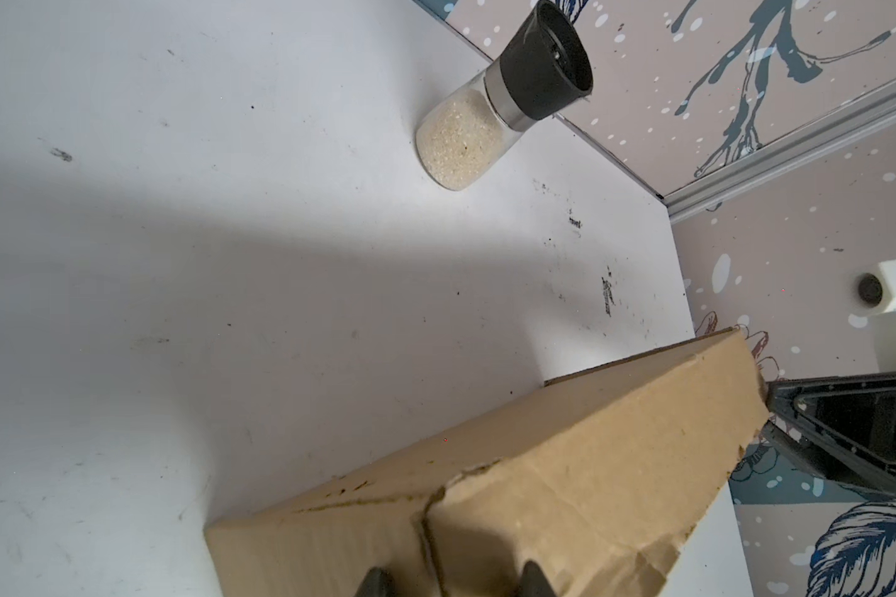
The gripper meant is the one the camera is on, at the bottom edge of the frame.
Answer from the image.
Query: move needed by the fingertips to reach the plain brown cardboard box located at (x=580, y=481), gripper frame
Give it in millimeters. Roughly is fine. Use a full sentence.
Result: To touch the plain brown cardboard box, the robot must shift its gripper 36 mm to the right, 5 mm up and 24 mm forward.
